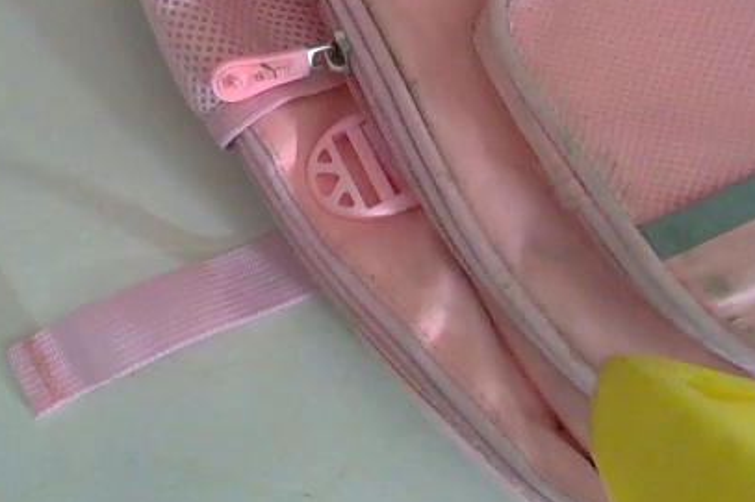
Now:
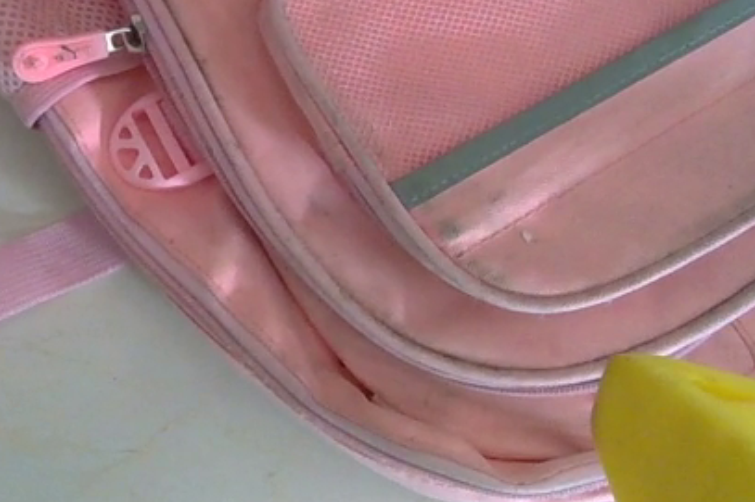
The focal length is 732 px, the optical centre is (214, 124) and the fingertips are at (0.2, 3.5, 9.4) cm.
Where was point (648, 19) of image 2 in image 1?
out of view
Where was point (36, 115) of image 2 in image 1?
[231, 135]
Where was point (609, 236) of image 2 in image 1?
out of view
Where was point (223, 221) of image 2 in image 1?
[432, 259]
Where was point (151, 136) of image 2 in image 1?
[352, 160]
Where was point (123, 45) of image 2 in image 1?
[324, 63]
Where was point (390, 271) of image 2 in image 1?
[631, 331]
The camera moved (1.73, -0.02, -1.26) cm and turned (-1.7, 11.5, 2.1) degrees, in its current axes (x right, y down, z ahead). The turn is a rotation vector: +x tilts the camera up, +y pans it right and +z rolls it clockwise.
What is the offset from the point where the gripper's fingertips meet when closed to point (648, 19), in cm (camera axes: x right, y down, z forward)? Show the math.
Same point in image 1: out of view, so can't triangulate
Estimated depth ≈ 22.9 cm
Right of the camera = (x - centre x) · depth / focal length = (648 - 214) · 22.9 / 732 = 13.6 cm
Down from the camera = (y - centre y) · depth / focal length = (19 - 124) · 22.9 / 732 = -3.3 cm
Offset = (right, down, depth) - fingertips = (13.6, -3.3, 22.9) - (0.2, 3.5, 9.4) = (13.4, -6.8, 13.5) cm
Would the fingertips close on that exact spot? no
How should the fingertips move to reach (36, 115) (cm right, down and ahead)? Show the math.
Same point in image 1: (231, 135)
Lens distortion: small
With the camera's turn undone = (231, 135) rotated by (1.7, -11.5, -2.1) degrees = (83, 115)
Disparity in x = 83 - 36 = 47 px
Pixels from centre = 83 - 214 = -131 px
Depth = (focal length · move right - pixels from centre · move ahead) / disparity = (732 · 1.73 - (-131) · (-1.26)) / 47 = (1266.36 - 165.06) / 47 = 1101.3 / 47 = 23.4 cm
Right of the camera = (x - centre x) · depth / focal length = (36 - 214) · 23.4 / 732 = -5.7 cm
Down from the camera = (y - centre y) · depth / focal length = (115 - 124) · 23.4 / 732 = -0.3 cm
Offset = (right, down, depth) - fingertips = (-5.7, -0.3, 23.4) - (0.2, 3.5, 9.4) = (-5.9, -3.8, 14.0) cm
Would the fingertips close on that exact spot? no
